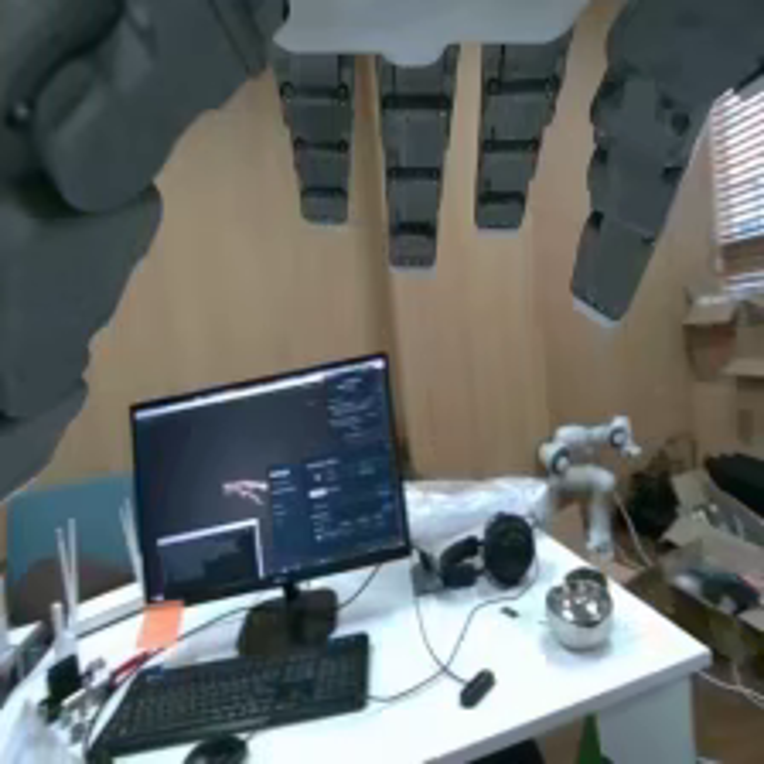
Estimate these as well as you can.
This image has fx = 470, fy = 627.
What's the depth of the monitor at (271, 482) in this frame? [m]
approx. 0.966 m
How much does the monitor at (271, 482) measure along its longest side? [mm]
approx. 532 mm
